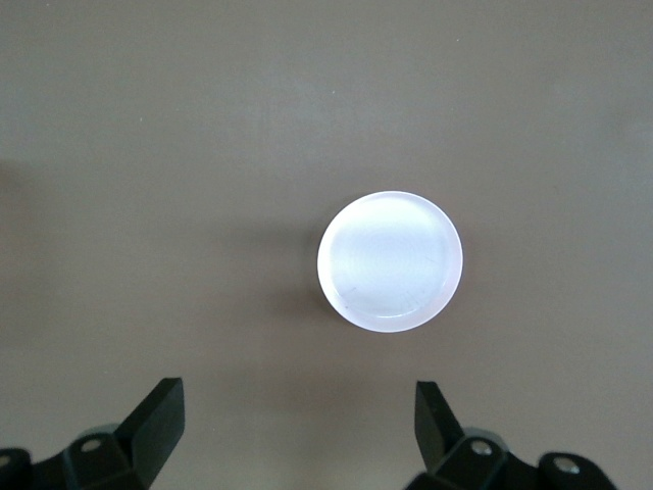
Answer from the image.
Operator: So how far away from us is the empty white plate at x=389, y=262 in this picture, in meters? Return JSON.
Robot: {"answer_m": 0.521}
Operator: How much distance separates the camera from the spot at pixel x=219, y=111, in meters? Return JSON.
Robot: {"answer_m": 0.488}
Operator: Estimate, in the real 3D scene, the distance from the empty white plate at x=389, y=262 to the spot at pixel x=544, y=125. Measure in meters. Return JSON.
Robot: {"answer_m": 0.260}
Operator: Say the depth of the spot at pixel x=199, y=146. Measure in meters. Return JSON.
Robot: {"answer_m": 0.496}
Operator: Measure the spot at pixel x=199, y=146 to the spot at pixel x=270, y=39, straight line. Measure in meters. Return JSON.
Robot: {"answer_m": 0.157}
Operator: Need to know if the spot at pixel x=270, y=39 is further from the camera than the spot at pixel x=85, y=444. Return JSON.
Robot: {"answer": true}
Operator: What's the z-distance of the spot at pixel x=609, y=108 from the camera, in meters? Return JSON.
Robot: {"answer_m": 0.487}
